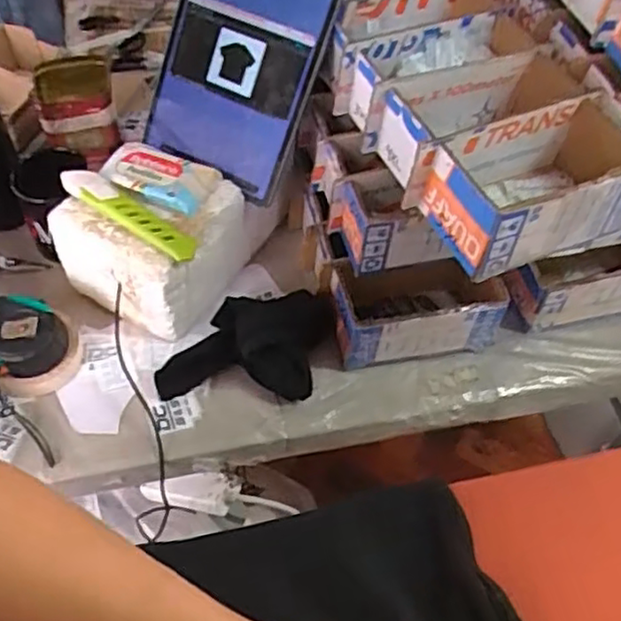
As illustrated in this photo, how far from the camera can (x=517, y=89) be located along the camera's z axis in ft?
2.203

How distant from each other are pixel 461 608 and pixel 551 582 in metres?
0.070

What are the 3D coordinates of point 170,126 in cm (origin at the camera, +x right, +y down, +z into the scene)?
(-14.9, -19.5, 74.0)

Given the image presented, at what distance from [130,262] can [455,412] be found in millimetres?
342

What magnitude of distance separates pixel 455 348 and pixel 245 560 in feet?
1.141

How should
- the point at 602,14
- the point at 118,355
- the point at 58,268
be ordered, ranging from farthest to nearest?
1. the point at 58,268
2. the point at 118,355
3. the point at 602,14

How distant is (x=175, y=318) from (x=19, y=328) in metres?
0.146

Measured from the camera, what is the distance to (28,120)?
0.824 metres

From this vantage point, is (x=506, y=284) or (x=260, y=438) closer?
(x=260, y=438)

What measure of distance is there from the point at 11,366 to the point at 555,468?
47.8cm

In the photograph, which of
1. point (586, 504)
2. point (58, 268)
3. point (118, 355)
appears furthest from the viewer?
point (58, 268)

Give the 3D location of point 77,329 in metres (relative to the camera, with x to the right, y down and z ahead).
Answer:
(-0.238, 0.020, 0.701)

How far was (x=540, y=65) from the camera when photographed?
0.661 metres

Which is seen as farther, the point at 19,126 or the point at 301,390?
the point at 19,126

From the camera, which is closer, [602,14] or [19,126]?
[602,14]

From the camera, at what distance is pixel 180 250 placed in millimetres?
629

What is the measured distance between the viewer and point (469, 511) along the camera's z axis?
1.554 ft

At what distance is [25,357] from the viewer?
630mm

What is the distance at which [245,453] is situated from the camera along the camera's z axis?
0.647 metres

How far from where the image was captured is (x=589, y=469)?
0.491 metres

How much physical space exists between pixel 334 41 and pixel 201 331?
1.008ft

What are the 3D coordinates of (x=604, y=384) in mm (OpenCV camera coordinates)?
(301, 77, 722)

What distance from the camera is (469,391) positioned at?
0.690 m
